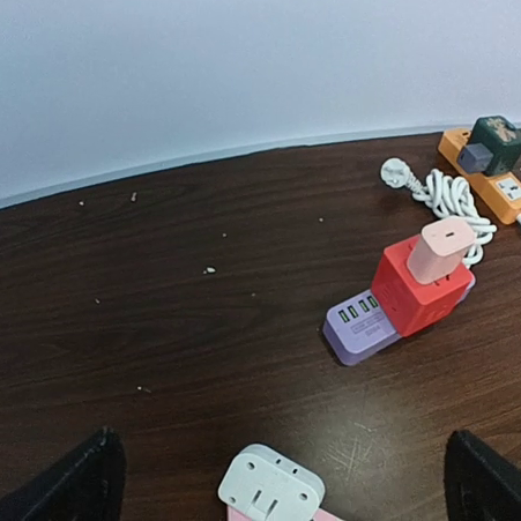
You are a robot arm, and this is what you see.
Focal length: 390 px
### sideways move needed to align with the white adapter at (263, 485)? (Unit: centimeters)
Left by 1.3 centimeters.

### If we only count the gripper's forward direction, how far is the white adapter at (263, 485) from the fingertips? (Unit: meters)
0.080 meters.

